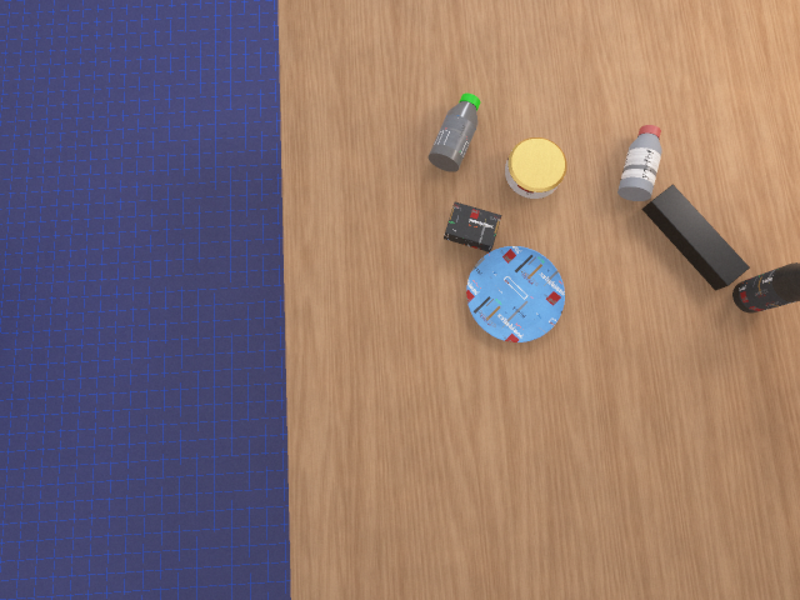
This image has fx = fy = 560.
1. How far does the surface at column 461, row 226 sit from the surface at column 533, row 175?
about 12.8 centimetres
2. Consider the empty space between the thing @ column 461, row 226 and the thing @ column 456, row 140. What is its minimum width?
about 5.2 centimetres
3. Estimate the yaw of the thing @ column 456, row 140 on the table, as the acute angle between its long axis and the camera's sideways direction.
about 67°
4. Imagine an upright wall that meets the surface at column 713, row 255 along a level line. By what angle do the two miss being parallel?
about 89°
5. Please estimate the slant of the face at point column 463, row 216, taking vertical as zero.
about 90°
